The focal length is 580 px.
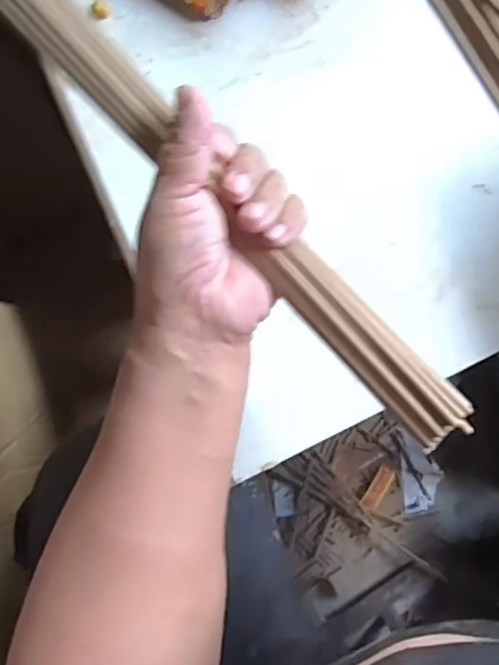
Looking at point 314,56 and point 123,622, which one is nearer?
point 123,622

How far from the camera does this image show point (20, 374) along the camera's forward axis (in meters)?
0.48

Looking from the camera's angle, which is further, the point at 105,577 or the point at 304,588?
the point at 304,588

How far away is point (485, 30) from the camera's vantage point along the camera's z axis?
39.3 centimetres

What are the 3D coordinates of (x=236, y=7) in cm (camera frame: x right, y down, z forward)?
(-1.0, -24.9, 41.7)

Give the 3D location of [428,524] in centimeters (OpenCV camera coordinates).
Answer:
(23.0, 24.2, 75.8)

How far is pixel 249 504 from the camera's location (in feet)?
1.24

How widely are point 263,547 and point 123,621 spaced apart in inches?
5.08

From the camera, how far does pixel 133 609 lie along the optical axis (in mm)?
263

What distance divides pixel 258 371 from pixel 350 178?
14.9 centimetres

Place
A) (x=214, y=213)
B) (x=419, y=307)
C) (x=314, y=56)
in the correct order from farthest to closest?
(x=314, y=56) → (x=419, y=307) → (x=214, y=213)

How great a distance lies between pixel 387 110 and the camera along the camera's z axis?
0.40 m

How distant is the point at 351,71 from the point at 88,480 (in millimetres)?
329

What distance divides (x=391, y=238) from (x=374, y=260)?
0.02 m

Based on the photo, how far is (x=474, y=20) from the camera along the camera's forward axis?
1.299 feet

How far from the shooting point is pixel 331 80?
408 mm

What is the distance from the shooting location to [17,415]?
18.05 inches

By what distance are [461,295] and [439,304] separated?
0.01 meters

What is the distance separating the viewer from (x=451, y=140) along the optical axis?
391 millimetres

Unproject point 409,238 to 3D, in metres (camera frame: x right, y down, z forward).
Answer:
(0.108, -0.064, 0.376)

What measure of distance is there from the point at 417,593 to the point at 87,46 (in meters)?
0.70

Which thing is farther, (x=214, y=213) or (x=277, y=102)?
(x=277, y=102)

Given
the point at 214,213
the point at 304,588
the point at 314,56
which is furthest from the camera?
the point at 304,588
